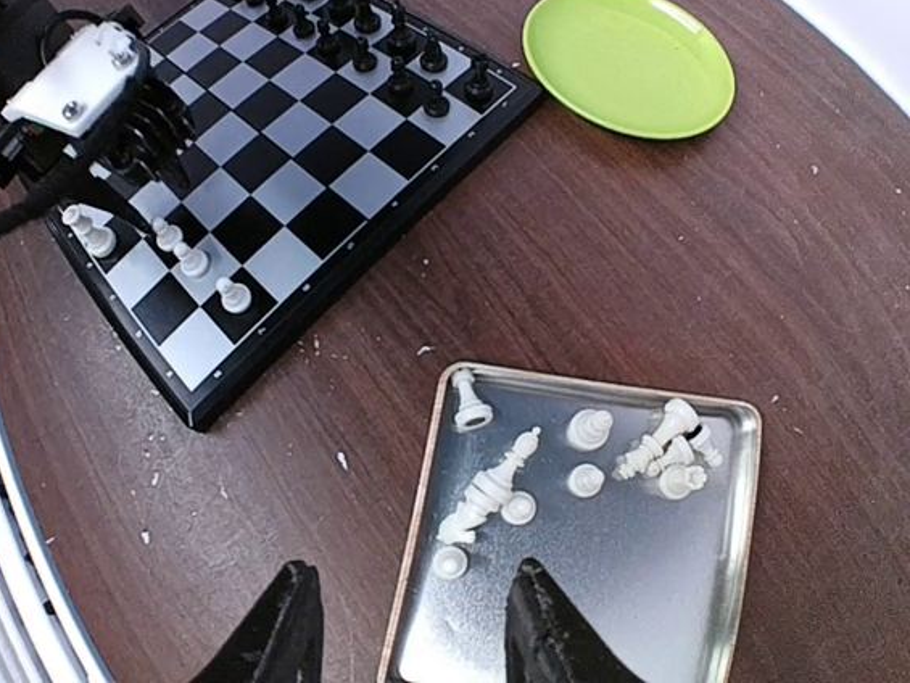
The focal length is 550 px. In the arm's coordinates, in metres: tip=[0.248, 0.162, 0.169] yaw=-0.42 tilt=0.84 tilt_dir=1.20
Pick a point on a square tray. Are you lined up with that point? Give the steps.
Square tray: pixel (749, 556)
Going straight down, the gripper lands at: (429, 549)
Offset right in the picture ≈ 0.165 m
Offset up in the picture ≈ -0.023 m
Picture right, in the arm's axes = (cos(yaw), sin(yaw)) = (cos(-0.42), sin(-0.42)) = (0.913, -0.408)
Picture up, in the arm's axes = (-sin(yaw), cos(yaw)) = (0.408, 0.913)
Move = offset right × picture right + offset up × picture up = 0.165 × (0.913, -0.408) + (-0.023) × (0.408, 0.913) = (0.141, -0.088) m
Goal = tip + move = (0.248, 0.162) + (0.141, -0.088) = (0.389, 0.074) m
Length of the move = √(0.141² + (-0.088)²) = 0.166 m
Lined up (within 0.02 m)? 0.166 ≥ 0.02, so no
